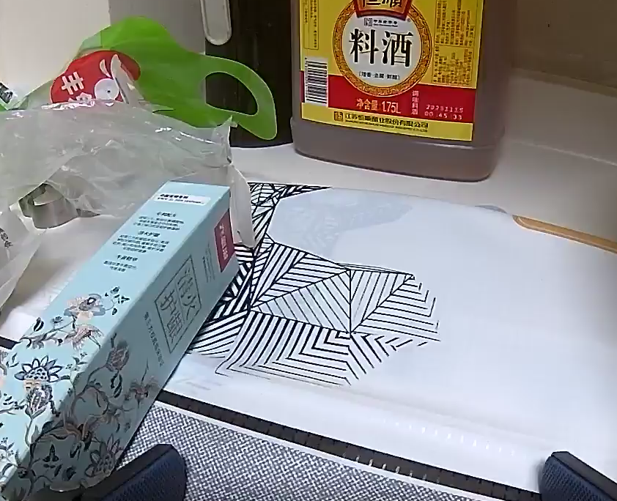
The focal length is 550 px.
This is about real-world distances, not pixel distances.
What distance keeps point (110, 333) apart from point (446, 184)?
0.796ft

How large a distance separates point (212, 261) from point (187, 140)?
4.8 centimetres

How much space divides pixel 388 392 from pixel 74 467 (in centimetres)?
9.4

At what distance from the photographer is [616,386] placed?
14.8cm

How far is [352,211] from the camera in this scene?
25.0cm

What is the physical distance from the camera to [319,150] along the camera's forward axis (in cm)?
35.9

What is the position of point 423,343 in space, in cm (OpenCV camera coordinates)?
(3.8, 3.0, 17.4)

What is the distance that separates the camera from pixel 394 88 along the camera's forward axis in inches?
12.36

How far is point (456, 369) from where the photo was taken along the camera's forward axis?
0.163 m

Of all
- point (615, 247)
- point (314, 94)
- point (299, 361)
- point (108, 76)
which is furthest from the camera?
point (314, 94)

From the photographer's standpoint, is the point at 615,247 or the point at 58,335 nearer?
the point at 58,335

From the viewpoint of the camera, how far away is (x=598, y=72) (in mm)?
350

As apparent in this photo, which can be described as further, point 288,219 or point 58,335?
point 288,219

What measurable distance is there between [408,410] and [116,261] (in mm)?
101

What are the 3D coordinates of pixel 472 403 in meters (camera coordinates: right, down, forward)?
(0.048, 0.044, 0.151)

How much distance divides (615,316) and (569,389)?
45 millimetres

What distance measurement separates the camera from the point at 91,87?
23.8 cm

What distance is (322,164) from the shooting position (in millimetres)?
359

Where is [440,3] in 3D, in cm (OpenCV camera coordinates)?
(7.0, -14.1, 28.0)

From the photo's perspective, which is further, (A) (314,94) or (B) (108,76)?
(A) (314,94)

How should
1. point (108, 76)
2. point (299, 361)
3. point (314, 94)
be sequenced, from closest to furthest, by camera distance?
point (299, 361), point (108, 76), point (314, 94)

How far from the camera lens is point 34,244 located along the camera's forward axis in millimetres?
218

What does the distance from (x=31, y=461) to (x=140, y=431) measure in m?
0.047
